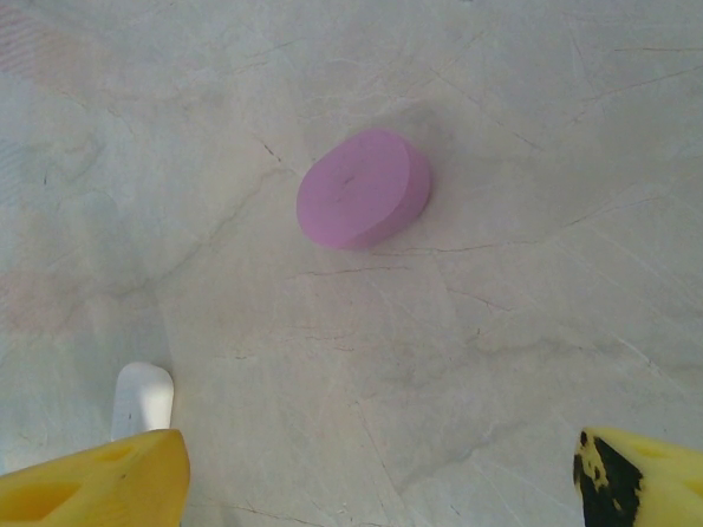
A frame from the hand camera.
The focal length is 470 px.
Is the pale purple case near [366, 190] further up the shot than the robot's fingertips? Yes.
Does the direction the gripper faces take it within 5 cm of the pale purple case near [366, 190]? yes
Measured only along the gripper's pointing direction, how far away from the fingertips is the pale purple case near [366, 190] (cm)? Approximately 11 cm.
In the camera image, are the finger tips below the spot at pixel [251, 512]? No.
